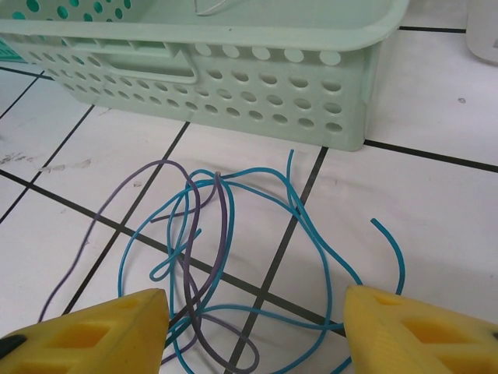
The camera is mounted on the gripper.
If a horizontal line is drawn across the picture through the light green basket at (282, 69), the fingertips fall below it.
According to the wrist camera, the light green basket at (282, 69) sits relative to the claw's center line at 2.4 inches up.
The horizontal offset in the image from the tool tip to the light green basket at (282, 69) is 0.5 inches right.
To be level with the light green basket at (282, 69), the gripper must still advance 2.9 inches.
